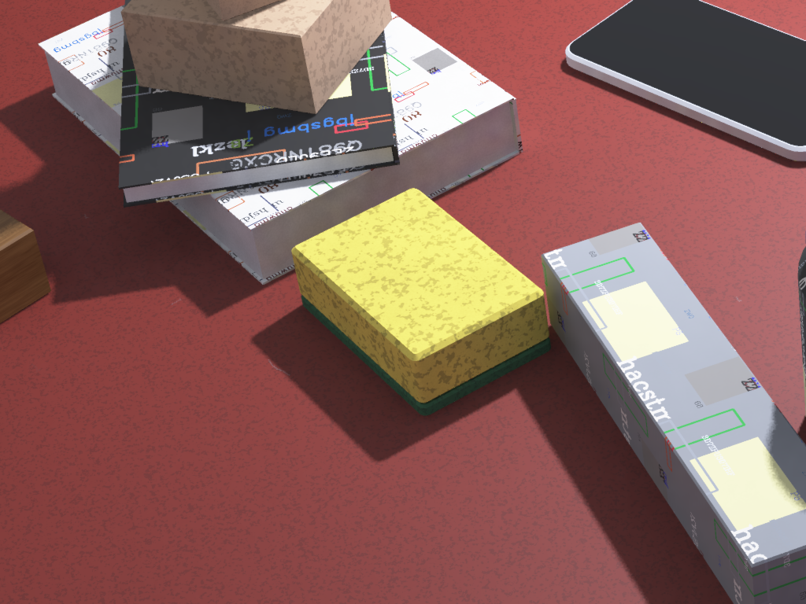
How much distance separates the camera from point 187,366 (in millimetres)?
1071

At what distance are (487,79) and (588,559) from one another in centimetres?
28.7

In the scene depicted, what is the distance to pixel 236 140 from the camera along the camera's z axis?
1123mm

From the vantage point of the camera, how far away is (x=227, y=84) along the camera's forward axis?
1.14m

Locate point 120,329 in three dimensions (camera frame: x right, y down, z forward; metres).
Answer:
(-0.122, 0.012, 1.097)

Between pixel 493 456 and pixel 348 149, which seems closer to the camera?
pixel 493 456

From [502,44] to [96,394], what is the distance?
11.45 inches

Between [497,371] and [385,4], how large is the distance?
0.22 meters

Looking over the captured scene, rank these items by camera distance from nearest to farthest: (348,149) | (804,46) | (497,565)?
(497,565)
(348,149)
(804,46)

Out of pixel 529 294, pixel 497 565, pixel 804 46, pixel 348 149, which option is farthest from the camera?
pixel 804 46

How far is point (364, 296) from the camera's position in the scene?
1.04 m

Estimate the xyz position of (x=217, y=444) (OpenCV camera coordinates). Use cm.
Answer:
(-7.5, 5.8, 102.9)

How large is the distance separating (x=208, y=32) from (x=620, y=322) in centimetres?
25.1

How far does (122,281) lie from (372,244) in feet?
0.41

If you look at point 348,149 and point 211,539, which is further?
point 348,149

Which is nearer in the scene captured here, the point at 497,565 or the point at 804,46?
the point at 497,565

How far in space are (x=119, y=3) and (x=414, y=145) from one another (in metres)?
0.26

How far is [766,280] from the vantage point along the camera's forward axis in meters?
1.06

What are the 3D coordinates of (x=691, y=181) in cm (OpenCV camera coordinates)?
(12.7, -5.3, 112.2)

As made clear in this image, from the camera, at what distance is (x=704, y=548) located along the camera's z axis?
934mm

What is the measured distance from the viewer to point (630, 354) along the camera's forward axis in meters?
0.98

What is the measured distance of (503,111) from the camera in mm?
1141

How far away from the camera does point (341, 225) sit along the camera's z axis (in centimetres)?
107.9
